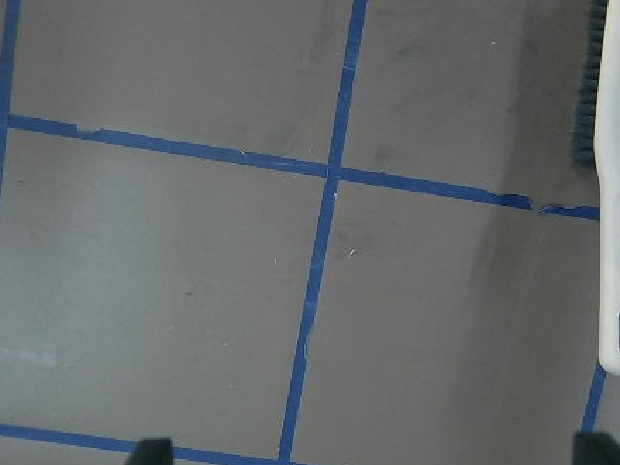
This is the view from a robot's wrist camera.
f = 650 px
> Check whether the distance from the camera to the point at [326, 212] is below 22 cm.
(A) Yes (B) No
B
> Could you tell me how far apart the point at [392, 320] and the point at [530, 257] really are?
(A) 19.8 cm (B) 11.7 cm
B
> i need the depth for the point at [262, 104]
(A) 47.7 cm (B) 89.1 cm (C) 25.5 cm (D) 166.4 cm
A
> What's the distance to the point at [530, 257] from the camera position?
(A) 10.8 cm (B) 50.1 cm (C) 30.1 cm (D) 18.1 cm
B
